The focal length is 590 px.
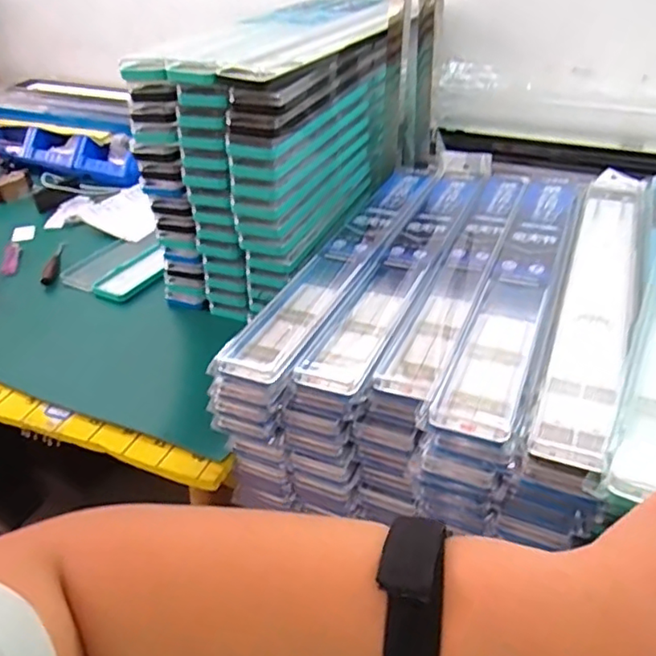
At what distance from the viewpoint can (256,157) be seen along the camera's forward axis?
23.10 inches

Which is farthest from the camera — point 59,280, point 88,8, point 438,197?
point 88,8

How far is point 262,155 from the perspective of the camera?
58.2 centimetres

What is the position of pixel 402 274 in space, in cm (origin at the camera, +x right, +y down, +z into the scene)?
(7.3, -5.2, 57.6)

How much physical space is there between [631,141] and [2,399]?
843 millimetres

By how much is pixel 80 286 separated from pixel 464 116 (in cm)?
59.4

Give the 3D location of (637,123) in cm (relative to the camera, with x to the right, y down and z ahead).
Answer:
(41.4, -27.4, 78.9)

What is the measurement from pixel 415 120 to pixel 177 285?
380 millimetres

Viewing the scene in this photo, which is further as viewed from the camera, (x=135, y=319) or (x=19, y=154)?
(x=19, y=154)

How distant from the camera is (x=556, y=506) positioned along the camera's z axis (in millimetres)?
397

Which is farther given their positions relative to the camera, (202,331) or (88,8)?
(88,8)

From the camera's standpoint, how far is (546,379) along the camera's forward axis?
0.433m

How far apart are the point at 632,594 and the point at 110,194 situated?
98.0 cm

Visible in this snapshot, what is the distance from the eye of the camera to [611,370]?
44.2 cm

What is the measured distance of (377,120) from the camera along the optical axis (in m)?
0.805

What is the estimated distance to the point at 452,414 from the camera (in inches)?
16.14

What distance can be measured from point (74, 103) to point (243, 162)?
0.808 metres

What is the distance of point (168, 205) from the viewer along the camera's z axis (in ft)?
2.236

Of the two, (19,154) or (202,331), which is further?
(19,154)

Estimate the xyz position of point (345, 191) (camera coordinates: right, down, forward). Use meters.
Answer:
(0.022, -0.176, 0.763)

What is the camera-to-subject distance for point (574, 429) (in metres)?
0.393

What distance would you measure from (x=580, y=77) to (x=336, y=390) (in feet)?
2.045

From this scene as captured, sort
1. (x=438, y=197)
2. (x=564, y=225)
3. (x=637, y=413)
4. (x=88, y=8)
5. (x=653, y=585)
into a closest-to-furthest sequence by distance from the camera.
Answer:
(x=653, y=585), (x=637, y=413), (x=564, y=225), (x=438, y=197), (x=88, y=8)
